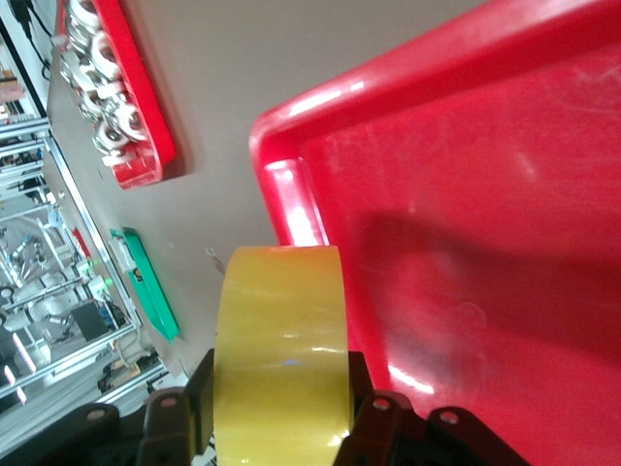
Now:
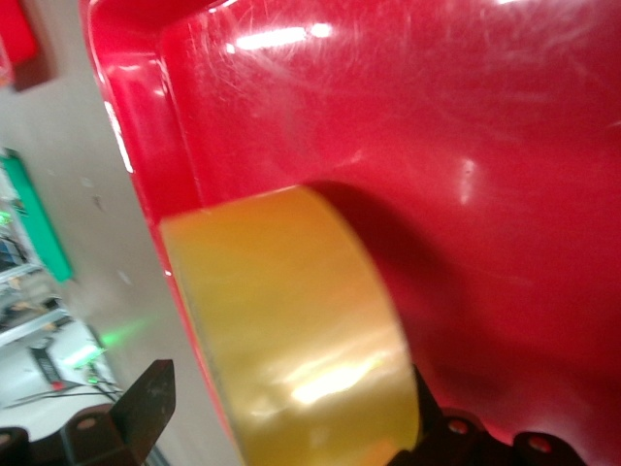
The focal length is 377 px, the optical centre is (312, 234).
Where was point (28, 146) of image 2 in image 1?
[150, 224]
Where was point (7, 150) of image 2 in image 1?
[124, 228]
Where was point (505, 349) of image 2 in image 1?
out of view
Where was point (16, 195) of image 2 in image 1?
[133, 265]
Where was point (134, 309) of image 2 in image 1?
hidden
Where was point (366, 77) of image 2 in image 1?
[485, 170]
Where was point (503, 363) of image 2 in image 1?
out of view
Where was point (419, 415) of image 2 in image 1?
on the gripper
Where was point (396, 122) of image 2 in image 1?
[512, 199]
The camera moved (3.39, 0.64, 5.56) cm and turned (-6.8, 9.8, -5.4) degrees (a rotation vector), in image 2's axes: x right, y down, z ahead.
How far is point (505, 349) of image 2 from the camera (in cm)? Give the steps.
Same point in image 1: out of view, so can't triangulate
Depth by eye ≈ 11.9 cm
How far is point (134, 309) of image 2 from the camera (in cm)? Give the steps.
Same point in image 1: hidden, so can't triangulate
Depth by eye ≈ 53.1 cm
